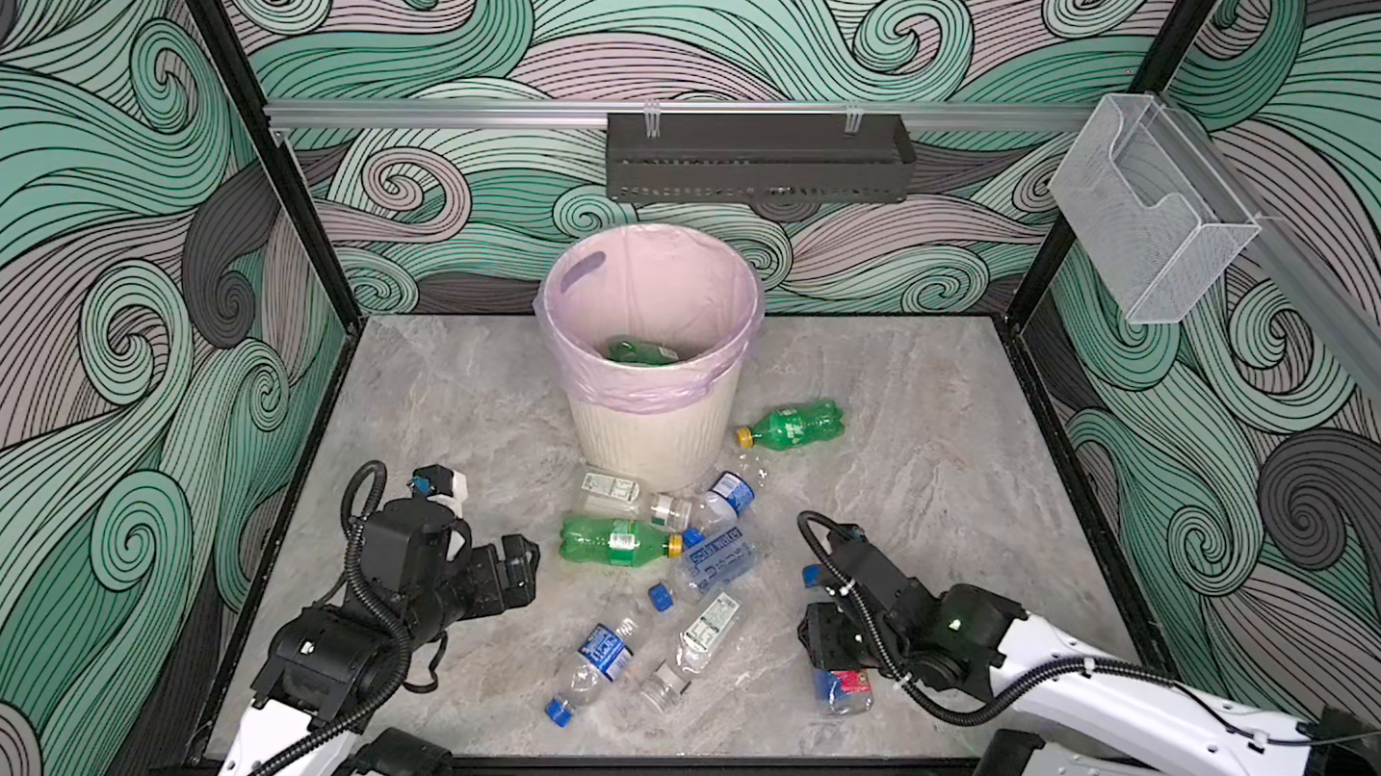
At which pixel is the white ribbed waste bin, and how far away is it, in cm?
(672, 447), 91.5 cm
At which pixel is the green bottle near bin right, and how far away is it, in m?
(819, 422), 1.033 m
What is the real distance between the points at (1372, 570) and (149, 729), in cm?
126.4
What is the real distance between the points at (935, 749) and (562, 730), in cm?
42.5
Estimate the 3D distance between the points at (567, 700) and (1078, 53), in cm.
104.5
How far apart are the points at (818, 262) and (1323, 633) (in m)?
0.776
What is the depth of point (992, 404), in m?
1.125
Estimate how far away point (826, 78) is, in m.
0.949
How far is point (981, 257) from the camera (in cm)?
118.8
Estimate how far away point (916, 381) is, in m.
1.144
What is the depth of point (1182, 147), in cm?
85.9
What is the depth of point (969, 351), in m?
1.190
